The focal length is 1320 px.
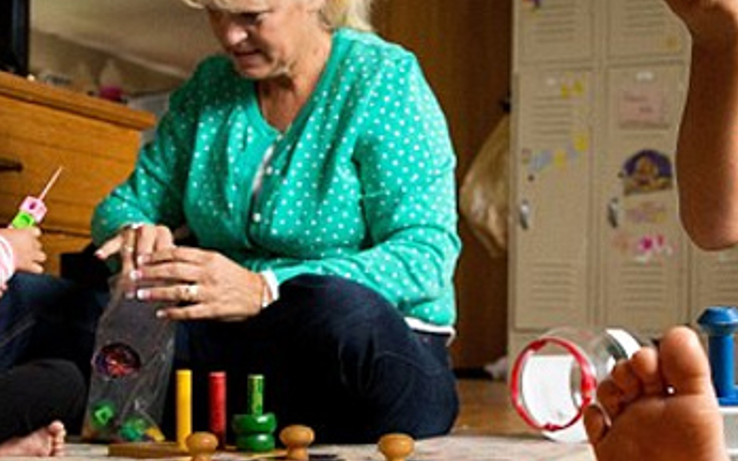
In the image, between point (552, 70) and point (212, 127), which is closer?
point (212, 127)

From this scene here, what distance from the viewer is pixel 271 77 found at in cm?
180

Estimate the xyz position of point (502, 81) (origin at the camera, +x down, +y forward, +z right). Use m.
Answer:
(-0.46, 4.05, 0.41)

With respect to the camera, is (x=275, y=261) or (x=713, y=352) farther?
(x=275, y=261)

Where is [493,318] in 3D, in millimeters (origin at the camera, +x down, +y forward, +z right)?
(266, 4000, 378)

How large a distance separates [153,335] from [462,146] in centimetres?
250

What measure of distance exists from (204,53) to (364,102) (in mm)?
7659

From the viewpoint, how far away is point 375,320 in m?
1.64

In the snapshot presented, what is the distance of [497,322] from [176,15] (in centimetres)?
467

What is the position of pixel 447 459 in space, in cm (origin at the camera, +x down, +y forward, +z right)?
(26, 148, 9)

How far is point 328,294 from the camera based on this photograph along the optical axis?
161cm

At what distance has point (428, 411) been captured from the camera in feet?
5.71

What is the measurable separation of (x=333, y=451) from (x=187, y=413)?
18 centimetres

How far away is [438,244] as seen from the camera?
1745 mm

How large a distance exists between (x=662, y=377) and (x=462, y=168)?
354 cm

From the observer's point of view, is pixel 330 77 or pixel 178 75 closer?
pixel 330 77

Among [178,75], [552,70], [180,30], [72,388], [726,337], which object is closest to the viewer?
[726,337]

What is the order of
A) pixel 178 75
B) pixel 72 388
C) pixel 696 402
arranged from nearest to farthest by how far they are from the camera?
pixel 696 402 → pixel 72 388 → pixel 178 75

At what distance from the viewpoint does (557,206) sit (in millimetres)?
3644

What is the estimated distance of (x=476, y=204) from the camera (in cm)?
389

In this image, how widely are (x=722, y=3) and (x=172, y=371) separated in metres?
1.16

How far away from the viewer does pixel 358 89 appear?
1767mm

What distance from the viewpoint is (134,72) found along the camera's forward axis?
32.6ft
